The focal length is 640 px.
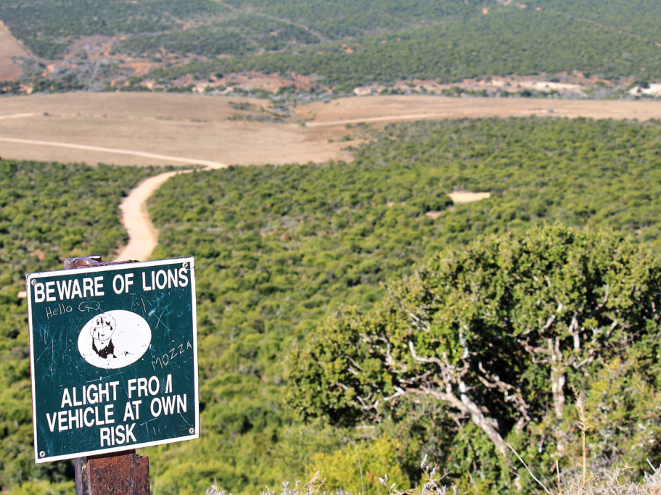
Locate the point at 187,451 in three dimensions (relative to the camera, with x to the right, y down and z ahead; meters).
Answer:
(-2.37, 3.38, 10.66)

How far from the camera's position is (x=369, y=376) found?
9.34m

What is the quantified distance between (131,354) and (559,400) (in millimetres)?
7321

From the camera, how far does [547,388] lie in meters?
9.22

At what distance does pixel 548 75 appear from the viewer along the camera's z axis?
238ft

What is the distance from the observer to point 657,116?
4958cm

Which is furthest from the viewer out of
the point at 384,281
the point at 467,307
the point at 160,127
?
the point at 160,127

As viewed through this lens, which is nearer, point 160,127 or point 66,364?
point 66,364

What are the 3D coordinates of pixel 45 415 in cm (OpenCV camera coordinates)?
(-112, 66, 254)

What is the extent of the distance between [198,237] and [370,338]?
16.9 metres

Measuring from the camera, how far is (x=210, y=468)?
9.74m

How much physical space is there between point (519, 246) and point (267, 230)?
17.9 metres

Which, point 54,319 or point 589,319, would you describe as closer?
point 54,319

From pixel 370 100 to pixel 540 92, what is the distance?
1772 cm

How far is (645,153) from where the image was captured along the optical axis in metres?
33.9

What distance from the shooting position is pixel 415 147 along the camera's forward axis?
4370 centimetres

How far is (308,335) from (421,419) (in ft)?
8.19

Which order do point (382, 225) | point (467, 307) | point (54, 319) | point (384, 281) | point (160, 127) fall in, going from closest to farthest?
point (54, 319), point (467, 307), point (384, 281), point (382, 225), point (160, 127)

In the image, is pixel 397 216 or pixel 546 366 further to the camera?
pixel 397 216

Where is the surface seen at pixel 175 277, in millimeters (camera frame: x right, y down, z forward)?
(-640, 126, 2666)

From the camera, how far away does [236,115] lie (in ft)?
199

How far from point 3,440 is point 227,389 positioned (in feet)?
14.0

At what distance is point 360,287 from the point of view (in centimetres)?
1886
